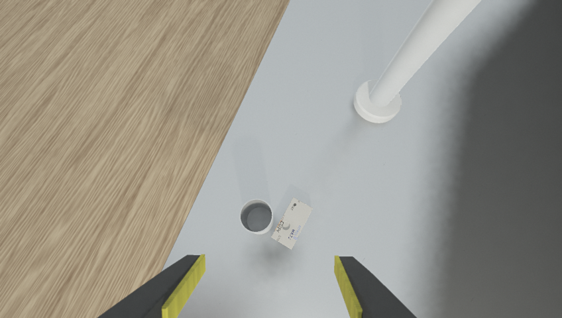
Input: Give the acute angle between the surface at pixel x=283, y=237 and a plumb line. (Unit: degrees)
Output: Approx. 90 degrees.
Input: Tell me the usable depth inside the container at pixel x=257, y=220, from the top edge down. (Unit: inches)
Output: Approx. 3 inches.
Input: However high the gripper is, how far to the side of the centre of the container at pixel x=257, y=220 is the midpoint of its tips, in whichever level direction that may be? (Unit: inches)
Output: Approx. 2 inches.
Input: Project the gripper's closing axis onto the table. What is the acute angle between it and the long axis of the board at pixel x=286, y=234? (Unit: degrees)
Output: Approx. 61 degrees.
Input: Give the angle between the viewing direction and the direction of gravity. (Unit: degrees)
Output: Approx. 19 degrees.
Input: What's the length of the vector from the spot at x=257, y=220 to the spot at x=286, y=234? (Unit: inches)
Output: Approx. 2 inches.
